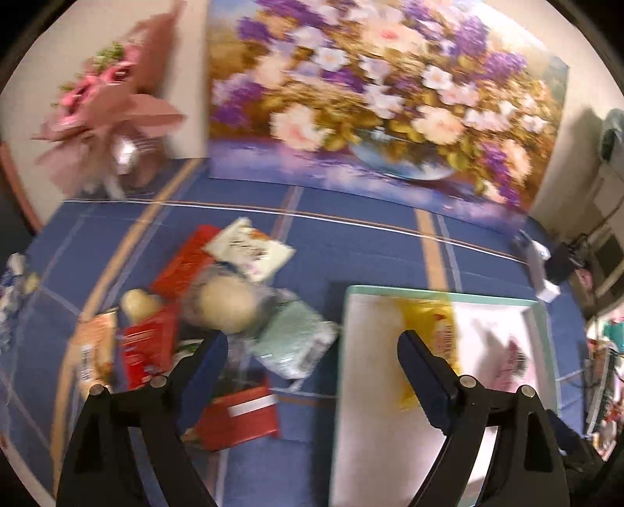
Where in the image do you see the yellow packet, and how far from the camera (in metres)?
(425, 332), 0.186 metres

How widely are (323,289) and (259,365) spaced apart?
10.6 cm

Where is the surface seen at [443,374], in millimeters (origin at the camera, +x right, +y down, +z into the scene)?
(49, 39, 72)

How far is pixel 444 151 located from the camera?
0.284 m

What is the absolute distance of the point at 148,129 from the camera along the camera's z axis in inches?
8.54

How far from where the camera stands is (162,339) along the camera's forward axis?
16.4cm

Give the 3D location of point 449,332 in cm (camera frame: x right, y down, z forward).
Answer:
(12.6, 5.9, 18.7)

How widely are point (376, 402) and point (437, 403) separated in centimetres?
14.4

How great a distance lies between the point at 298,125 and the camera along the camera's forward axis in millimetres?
301

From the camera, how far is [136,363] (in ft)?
0.521

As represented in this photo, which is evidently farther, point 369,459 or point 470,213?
point 470,213

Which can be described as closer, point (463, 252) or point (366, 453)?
point (366, 453)

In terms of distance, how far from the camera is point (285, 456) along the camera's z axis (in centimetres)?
15.8

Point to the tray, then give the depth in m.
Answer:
[374, 351], 0.217 m

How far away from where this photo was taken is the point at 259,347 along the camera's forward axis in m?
0.187

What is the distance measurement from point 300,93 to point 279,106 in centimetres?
3.5

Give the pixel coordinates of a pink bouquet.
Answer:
(109,101)

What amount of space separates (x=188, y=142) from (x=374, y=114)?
1.210 ft

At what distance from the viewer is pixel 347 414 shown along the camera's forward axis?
0.181 meters

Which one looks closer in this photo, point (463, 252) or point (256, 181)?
point (463, 252)
